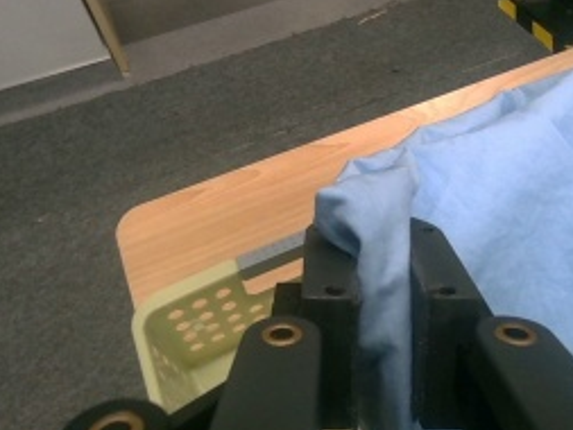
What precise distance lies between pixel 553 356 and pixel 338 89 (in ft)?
4.43

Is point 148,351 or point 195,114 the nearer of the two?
point 148,351

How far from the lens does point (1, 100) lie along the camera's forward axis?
140.1cm

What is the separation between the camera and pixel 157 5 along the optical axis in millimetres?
1671

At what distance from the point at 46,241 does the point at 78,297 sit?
0.602ft

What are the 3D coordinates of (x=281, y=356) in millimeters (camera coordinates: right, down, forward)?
(-1, 19, 67)

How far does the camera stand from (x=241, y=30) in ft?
5.10

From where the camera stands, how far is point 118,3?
169.4cm

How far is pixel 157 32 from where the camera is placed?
5.203ft

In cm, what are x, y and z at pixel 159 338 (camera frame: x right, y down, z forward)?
(-7.5, 7.3, 29.5)

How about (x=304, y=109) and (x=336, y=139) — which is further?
(x=304, y=109)

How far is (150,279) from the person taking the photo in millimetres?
391

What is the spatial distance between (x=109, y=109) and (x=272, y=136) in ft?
1.56

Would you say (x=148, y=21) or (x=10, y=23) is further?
(x=148, y=21)

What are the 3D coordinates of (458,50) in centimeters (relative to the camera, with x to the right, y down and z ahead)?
(50.2, -47.7, 140.7)

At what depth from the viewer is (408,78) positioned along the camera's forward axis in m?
1.36

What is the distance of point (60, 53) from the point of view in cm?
138.3

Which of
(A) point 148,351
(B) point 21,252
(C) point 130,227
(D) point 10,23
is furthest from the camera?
(D) point 10,23

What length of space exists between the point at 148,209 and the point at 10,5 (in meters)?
1.11

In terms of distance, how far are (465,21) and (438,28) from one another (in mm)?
92

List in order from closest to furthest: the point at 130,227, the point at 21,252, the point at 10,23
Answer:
the point at 130,227
the point at 21,252
the point at 10,23

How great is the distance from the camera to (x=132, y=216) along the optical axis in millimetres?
428

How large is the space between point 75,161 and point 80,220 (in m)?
0.19
